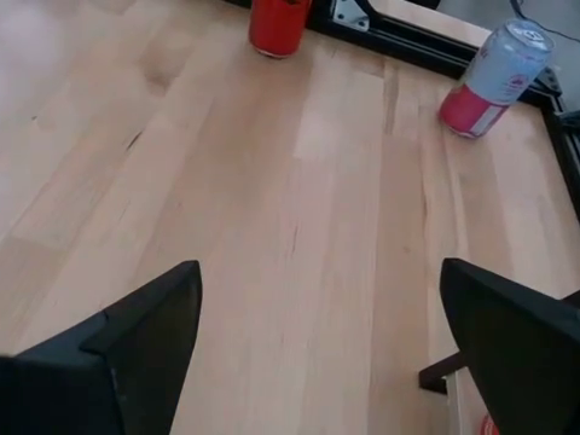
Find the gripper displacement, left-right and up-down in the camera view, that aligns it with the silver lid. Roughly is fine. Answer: Right by 0.24 meters, up by 0.10 meters.
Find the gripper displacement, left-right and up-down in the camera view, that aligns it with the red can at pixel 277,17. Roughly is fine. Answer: Left by 0.02 meters, up by 0.11 meters.
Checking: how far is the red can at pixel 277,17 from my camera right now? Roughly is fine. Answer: 0.44 meters.
